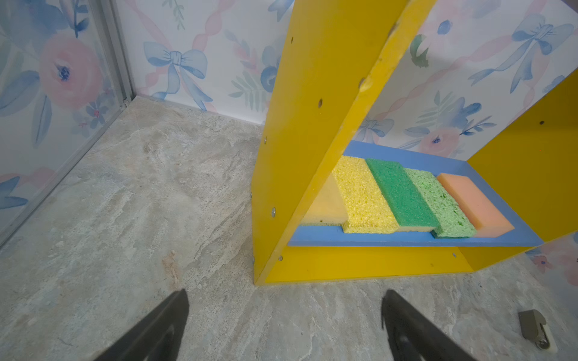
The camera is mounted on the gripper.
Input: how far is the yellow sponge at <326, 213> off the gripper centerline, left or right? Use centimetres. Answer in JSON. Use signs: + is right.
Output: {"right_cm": 5.0}
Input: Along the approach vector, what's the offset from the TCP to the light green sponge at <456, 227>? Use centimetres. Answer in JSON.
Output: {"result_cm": 16.5}
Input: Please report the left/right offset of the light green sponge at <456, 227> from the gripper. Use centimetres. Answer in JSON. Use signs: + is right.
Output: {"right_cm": 24.5}
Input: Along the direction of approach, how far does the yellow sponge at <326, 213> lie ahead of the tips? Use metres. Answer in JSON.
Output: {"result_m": 0.130}
